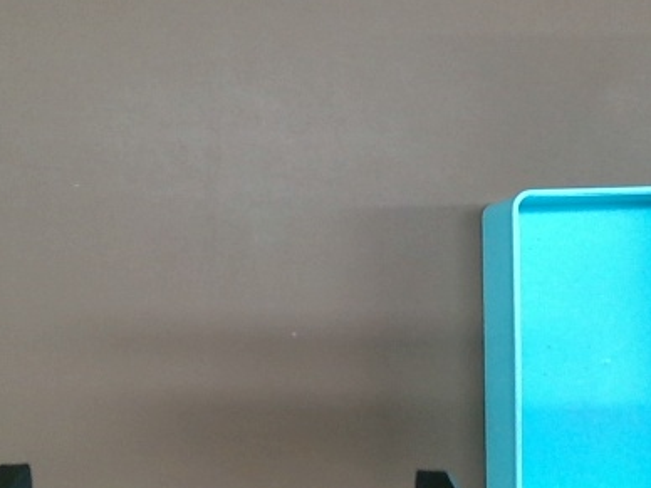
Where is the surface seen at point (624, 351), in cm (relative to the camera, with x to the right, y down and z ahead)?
(27.3, 9.9, 61.7)

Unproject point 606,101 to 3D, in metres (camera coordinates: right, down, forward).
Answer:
(0.253, -0.129, 0.609)

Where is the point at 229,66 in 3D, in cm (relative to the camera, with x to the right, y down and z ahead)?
(-8.7, -15.9, 57.8)

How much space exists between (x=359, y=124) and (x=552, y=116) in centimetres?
17.5

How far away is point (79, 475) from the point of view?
1.890ft

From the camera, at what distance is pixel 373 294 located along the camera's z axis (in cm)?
59.5

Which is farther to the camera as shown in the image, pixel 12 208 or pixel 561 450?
pixel 561 450

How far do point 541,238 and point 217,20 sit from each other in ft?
1.158

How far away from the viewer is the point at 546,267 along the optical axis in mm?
608

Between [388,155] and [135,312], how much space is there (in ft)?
0.885

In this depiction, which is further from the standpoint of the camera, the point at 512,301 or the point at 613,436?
the point at 613,436

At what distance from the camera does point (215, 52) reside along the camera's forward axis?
1.891ft

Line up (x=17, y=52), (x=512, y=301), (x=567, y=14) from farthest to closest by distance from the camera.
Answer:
(x=567, y=14) → (x=17, y=52) → (x=512, y=301)

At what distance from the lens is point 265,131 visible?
0.582 meters

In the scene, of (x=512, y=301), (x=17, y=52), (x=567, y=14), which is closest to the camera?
(x=512, y=301)

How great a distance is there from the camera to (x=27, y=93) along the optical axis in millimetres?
563

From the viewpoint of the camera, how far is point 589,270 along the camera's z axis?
2.007 feet

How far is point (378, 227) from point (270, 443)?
221mm

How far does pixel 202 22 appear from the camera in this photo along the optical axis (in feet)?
1.885

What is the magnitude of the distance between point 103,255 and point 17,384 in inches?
5.61

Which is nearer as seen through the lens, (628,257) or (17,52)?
(17,52)

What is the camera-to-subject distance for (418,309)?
0.599 meters

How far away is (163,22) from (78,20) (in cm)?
7.7
